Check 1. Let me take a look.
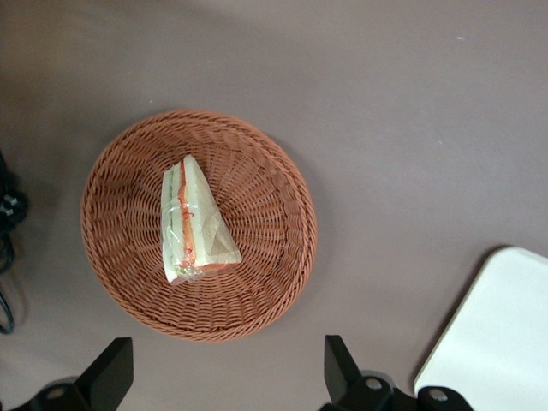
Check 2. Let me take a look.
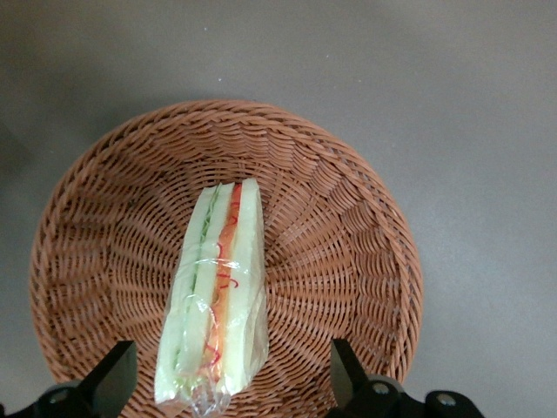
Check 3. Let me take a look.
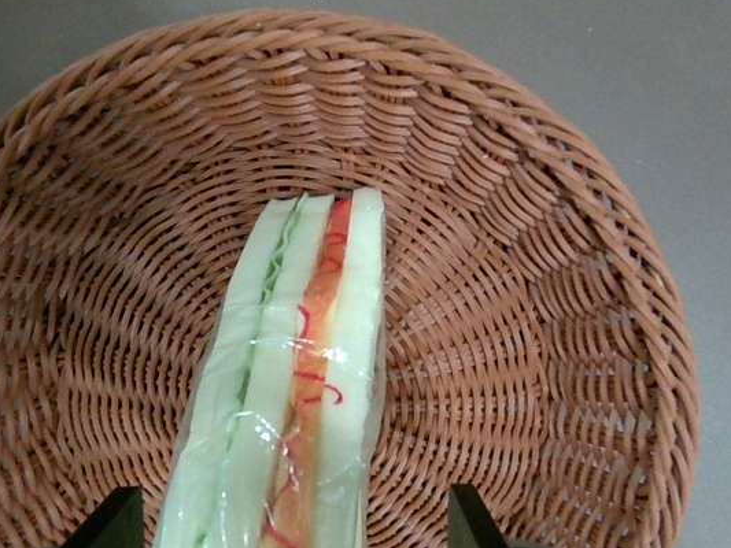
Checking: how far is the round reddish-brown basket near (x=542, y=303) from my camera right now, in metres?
around 0.217 m
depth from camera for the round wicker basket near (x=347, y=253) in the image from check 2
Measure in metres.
around 0.277 m
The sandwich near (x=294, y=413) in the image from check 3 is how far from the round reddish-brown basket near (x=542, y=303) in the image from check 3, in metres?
around 0.123 m
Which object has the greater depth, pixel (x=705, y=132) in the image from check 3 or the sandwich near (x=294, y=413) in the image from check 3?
pixel (x=705, y=132) in the image from check 3
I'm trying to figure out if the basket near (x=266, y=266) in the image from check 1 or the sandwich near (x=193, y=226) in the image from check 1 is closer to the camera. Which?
the sandwich
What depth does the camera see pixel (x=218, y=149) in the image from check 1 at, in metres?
around 0.419 m
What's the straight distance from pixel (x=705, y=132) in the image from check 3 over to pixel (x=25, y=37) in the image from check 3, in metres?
around 0.299 m
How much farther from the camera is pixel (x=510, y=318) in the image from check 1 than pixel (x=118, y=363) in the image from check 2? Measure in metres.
0.325 m
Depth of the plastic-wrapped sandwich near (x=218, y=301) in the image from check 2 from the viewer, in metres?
around 0.195 m
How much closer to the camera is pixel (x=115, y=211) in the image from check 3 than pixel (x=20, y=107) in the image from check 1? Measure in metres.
0.213 m
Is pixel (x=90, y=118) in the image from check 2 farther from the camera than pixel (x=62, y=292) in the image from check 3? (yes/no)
yes
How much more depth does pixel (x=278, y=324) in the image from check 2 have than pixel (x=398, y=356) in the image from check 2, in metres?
around 0.049 m
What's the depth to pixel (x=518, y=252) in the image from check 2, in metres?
around 0.282 m
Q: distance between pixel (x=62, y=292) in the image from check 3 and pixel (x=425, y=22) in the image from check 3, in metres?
around 0.193 m
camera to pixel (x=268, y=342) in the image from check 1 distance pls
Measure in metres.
around 0.489 m
